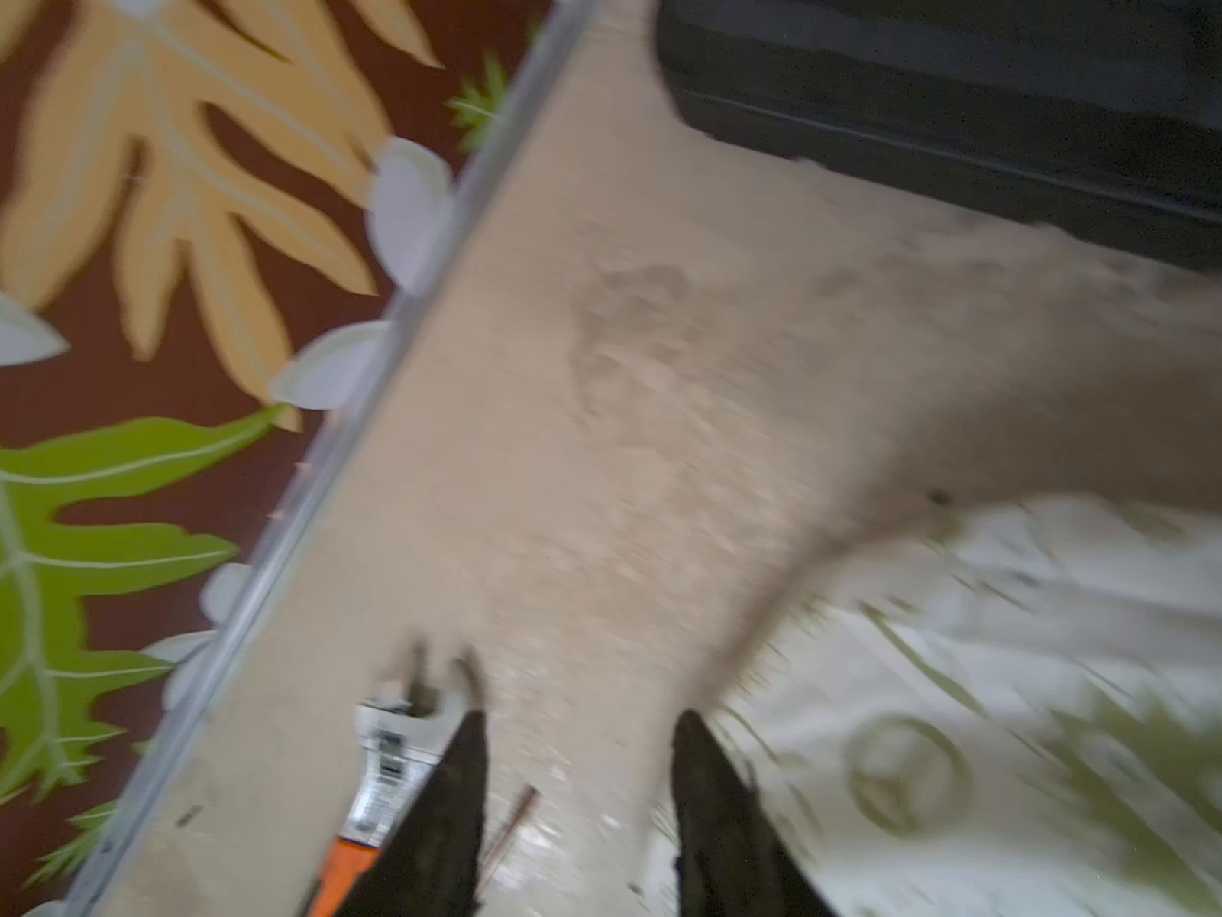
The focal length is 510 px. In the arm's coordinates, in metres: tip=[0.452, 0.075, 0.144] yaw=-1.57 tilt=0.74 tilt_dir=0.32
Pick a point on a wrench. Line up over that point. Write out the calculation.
Wrench: pixel (405, 714)
Going straight down, the gripper lands at: (664, 652)
Error right in the image ≈ -0.117 m
Error up in the image ≈ -0.028 m
Image right, in the arm's axes = (cos(yaw), sin(yaw)) = (cos(-1.57), sin(-1.57)) = (0.001, -1.000)
Image up, in the arm's axes = (-sin(yaw), cos(yaw)) = (1.000, 0.001)
Move = error right · image right + error up · image up = -0.117 · (0.001, -1.000) + (-0.028) · (1.000, 0.001) = (-0.028, 0.117) m
Goal = tip + move = (0.452, 0.075) + (-0.028, 0.117) = (0.424, 0.192) m
Distance to move = √((-0.028)² + 0.117²) = 0.120 m
Lined up before moving (within 0.02 m)? 0.120 ≥ 0.02, so no
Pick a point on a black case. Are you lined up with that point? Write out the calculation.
Black case: pixel (1000, 119)
Going straight down, the gripper lands at: (664, 652)
Error right in the image ≈ 0.119 m
Error up in the image ≈ 0.158 m
Image right, in the arm's axes = (cos(yaw), sin(yaw)) = (cos(-1.57), sin(-1.57)) = (0.001, -1.000)
Image up, in the arm's axes = (-sin(yaw), cos(yaw)) = (1.000, 0.001)
Move = error right · image right + error up · image up = 0.119 · (0.001, -1.000) + 0.158 · (1.000, 0.001) = (0.158, -0.119) m
Goal = tip + move = (0.452, 0.075) + (0.158, -0.119) = (0.610, -0.044) m
Distance to move = √(0.158² + (-0.119)²) = 0.198 m
Lined up (within 0.02 m)? 0.198 ≥ 0.02, so no
